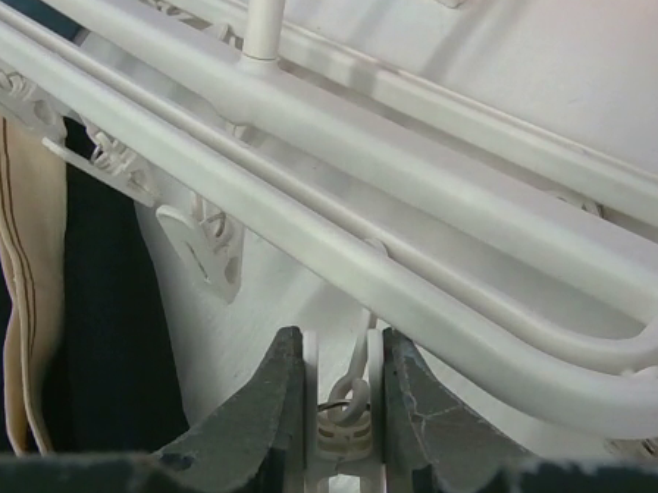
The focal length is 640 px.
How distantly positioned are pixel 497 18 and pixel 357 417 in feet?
0.73

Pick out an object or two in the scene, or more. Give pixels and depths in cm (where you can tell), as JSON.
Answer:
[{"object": "underwear", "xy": [102, 332], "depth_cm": 27.3}, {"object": "white clip", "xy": [347, 420], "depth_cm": 13.2}, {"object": "hanger", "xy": [395, 170]}]

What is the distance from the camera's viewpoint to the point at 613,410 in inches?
4.46

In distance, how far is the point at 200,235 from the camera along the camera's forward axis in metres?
0.21

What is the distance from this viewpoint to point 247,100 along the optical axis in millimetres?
223

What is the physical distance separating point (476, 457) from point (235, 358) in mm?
210

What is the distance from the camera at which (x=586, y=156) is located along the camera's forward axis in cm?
22.6

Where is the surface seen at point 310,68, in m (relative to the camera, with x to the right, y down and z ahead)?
(-0.008, -0.078, 0.282)

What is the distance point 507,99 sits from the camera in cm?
27.3

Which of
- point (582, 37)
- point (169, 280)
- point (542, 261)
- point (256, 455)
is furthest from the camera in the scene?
point (169, 280)

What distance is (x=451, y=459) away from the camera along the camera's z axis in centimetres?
7.3

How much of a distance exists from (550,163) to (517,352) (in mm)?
131

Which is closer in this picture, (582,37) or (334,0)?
(582,37)

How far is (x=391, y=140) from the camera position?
7.83 inches

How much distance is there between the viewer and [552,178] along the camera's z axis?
0.759 feet

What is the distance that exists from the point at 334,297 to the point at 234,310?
1.87 inches

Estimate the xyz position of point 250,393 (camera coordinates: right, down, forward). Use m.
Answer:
(-0.012, 0.024, 0.101)

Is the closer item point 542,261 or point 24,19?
point 542,261
